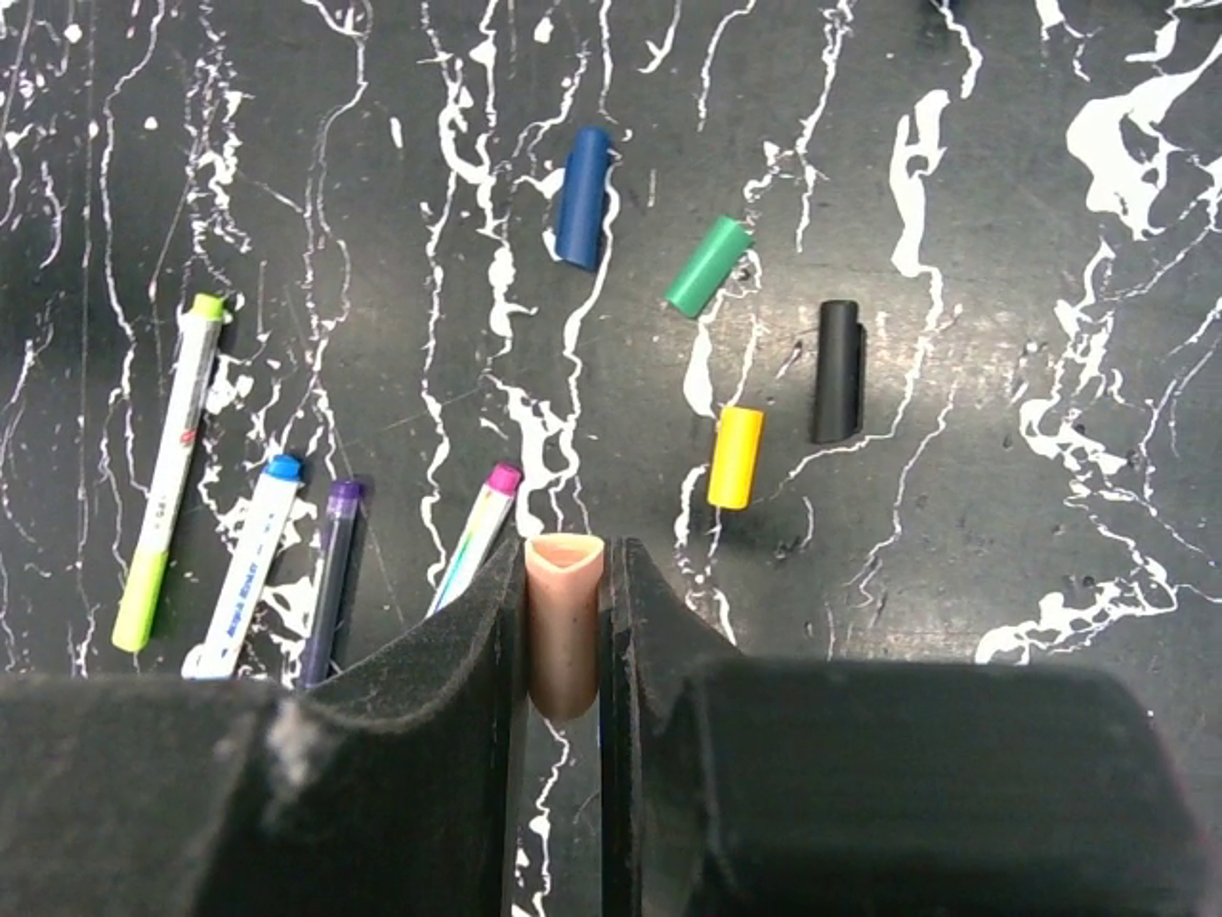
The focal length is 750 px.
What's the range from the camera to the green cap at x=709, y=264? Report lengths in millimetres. 223 millimetres.
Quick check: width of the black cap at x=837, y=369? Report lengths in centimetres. 1.4 centimetres.
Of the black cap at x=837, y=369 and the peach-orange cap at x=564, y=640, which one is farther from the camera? The black cap.
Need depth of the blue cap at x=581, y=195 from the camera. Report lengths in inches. 9.1 inches.
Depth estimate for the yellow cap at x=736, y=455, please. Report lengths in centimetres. 22.6 centimetres.
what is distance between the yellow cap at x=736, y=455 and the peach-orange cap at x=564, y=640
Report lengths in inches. 4.5 inches.
